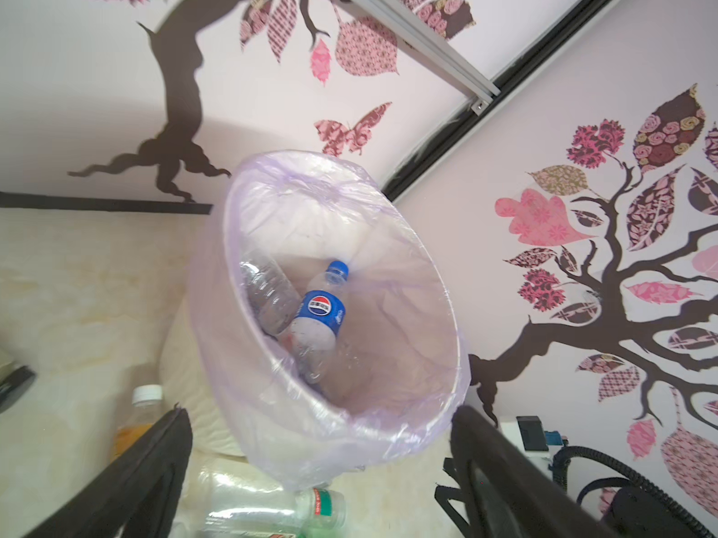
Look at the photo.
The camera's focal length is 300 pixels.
The black lid: how far in front of the fingers, along the direction the hand points?

5.9 inches more.

The black lid, relative to the gripper: left side or right side?

Should be left.

